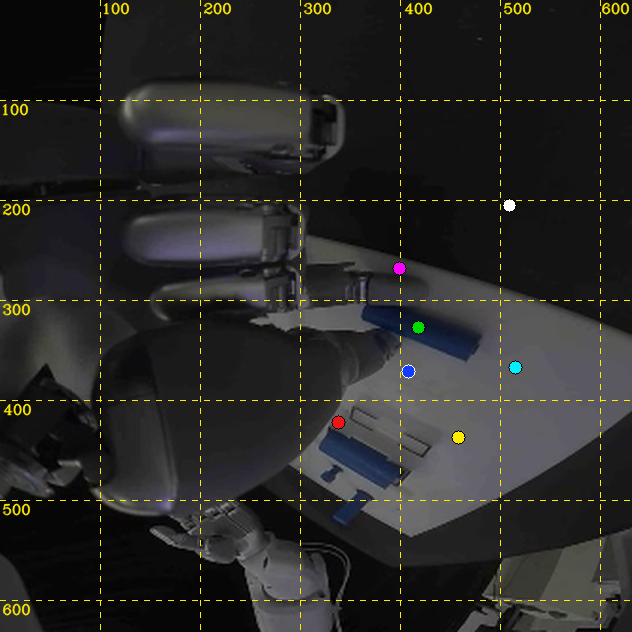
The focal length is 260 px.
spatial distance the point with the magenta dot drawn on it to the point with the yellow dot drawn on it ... 4.8 inches
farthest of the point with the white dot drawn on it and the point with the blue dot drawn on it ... the point with the blue dot drawn on it
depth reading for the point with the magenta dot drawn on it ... 5.0 inches
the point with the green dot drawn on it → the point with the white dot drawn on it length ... 2.6 inches
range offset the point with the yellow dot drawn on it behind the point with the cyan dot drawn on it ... 1.6 inches
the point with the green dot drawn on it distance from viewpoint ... 4.8 inches
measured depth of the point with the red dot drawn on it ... 8.1 inches
